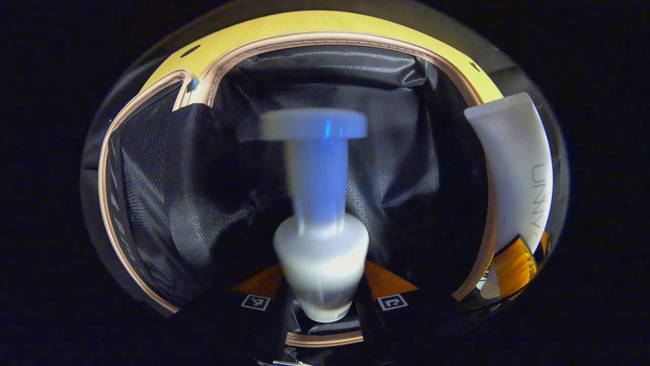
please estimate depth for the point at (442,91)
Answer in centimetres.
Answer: About 11.0 cm.
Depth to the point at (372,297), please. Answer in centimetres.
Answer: About 6.8 cm.
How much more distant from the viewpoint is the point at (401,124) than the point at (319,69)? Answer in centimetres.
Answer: About 3.2 cm.
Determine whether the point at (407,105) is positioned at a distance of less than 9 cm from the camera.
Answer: No.
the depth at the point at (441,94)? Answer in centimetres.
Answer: About 11.2 cm.
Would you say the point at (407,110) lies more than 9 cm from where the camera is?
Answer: Yes.
